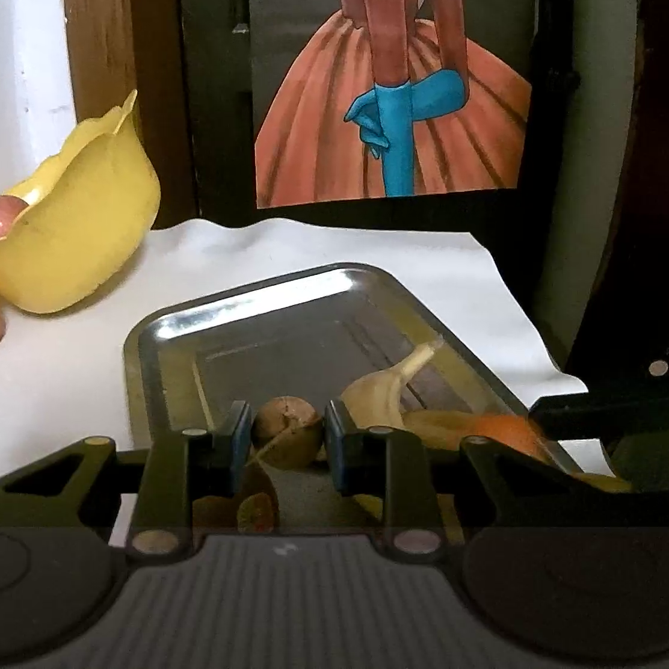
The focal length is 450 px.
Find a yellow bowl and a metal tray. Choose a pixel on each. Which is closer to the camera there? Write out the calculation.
Yellow bowl: at (94, 195), depth ≈ 28.1 cm
Metal tray: at (301, 333), depth ≈ 31.4 cm
Compare the depths: 28.1 < 31.4
Closer: yellow bowl
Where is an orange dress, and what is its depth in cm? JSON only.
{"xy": [311, 157], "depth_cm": 74.3}
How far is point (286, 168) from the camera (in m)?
0.745
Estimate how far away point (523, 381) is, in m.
0.262
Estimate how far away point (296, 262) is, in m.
0.414
